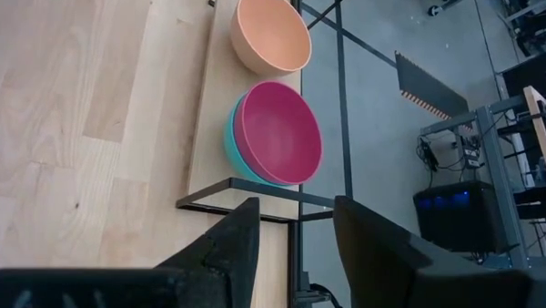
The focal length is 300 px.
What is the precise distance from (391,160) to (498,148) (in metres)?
0.758

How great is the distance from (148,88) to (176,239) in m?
0.235

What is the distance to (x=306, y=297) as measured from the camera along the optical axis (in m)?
0.492

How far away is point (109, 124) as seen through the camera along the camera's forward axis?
1.336ft

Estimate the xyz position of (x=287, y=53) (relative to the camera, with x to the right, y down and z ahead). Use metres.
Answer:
(0.025, -0.181, 0.533)

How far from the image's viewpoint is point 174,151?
0.454 meters

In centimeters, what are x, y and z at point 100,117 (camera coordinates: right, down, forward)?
(-24.0, -5.0, 40.2)

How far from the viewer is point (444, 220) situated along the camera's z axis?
83.57 inches

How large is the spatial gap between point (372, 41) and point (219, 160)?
2.621 meters

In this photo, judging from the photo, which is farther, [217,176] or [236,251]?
[217,176]

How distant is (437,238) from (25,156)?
2.406 meters

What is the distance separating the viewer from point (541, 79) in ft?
13.563

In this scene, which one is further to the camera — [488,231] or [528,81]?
[528,81]

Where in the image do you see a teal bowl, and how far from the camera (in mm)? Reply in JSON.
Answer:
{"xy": [231, 139], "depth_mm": 391}

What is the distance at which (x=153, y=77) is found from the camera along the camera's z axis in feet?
1.522

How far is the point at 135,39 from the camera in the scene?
0.462m

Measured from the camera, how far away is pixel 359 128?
219.8 centimetres

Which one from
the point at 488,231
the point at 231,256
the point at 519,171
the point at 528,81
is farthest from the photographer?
the point at 528,81
